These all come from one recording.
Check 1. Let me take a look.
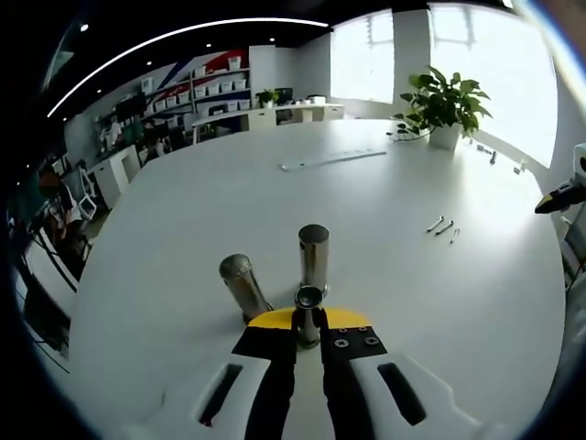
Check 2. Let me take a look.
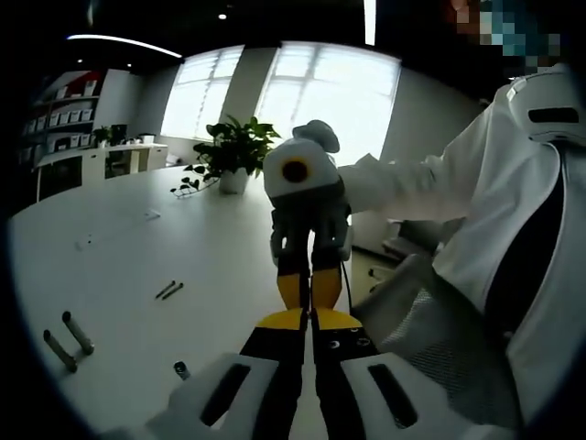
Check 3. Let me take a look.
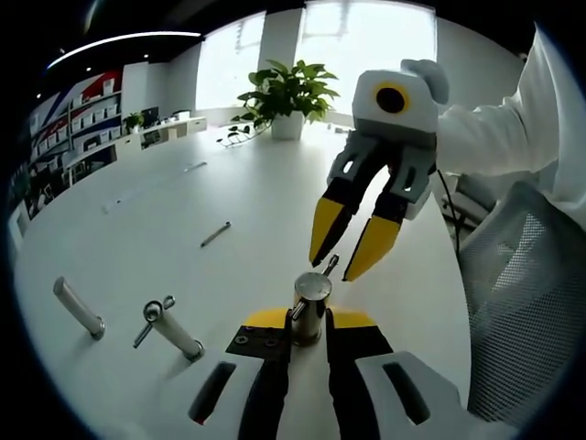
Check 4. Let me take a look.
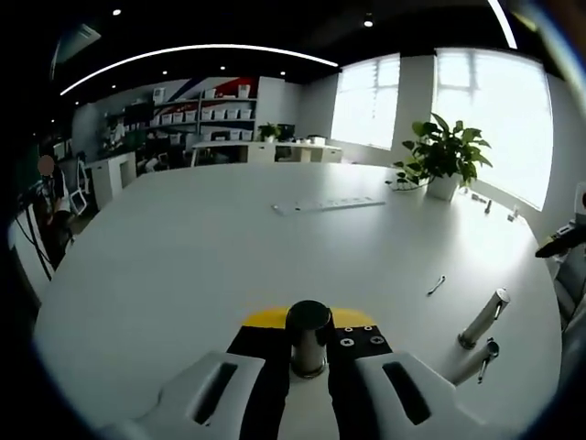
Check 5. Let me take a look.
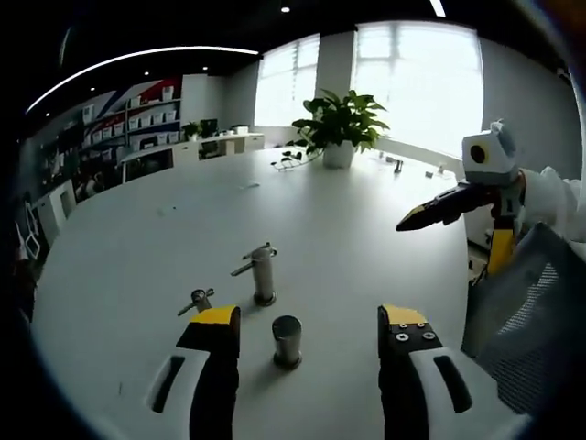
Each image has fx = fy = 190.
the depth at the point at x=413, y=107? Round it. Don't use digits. seventy-one inches
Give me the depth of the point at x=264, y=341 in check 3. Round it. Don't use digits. three inches
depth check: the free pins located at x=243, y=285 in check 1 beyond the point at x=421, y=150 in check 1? no
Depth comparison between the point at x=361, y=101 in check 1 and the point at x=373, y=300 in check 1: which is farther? the point at x=361, y=101 in check 1
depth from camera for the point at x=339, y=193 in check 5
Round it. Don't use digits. twenty-one inches
